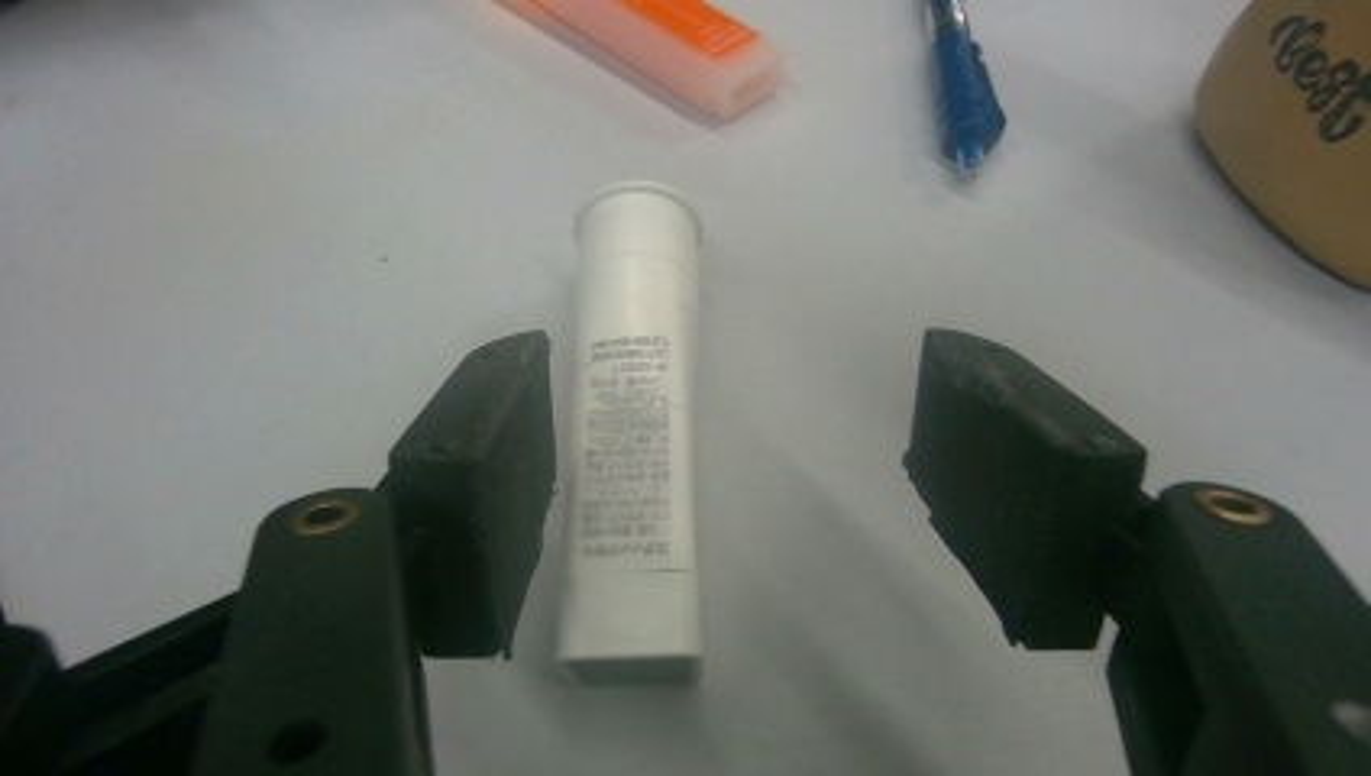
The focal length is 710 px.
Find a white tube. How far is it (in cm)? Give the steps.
Pixel: (635, 428)
Endpoints: (573, 433), (690, 433)
Span in the image = 690 − 573 = 117 px
Real span ≈ 1.9 cm
Distance from the camera = focal length × real span ÷ span in the image = 710 × 1.9 ÷ 117 = 11.5 cm
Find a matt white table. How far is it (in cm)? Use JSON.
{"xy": [244, 276], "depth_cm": 16.1}
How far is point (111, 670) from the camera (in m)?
0.06
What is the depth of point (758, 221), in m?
0.17
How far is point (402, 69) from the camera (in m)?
0.21
